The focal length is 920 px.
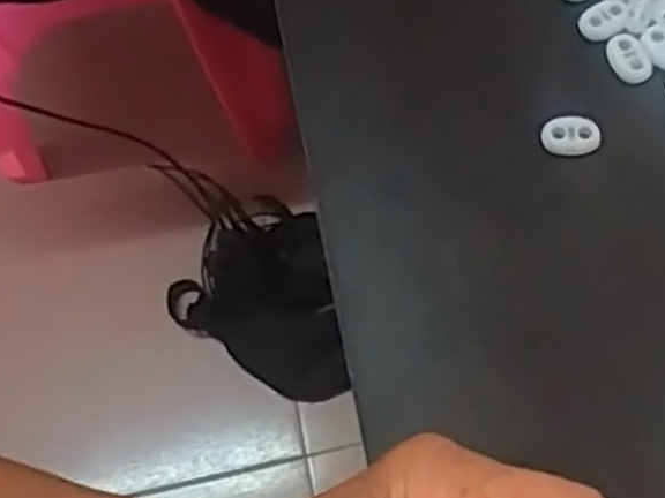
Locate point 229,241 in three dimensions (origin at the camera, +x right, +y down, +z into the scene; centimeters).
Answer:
(-12.5, -0.9, 117.4)

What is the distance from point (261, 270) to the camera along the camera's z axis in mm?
1094

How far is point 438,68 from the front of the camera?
0.465 m

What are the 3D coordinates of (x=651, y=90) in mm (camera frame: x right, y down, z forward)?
(130, -65, 361)

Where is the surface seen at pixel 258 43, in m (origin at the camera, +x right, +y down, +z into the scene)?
(-0.077, -0.225, 1.020)

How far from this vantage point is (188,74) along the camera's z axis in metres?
1.076

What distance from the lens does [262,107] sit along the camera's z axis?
1.132m

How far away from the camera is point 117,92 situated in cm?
112.0

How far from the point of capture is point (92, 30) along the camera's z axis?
1.016 m

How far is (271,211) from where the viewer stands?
3.758 ft

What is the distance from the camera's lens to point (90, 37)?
1.028 meters

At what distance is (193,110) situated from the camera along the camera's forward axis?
3.751ft
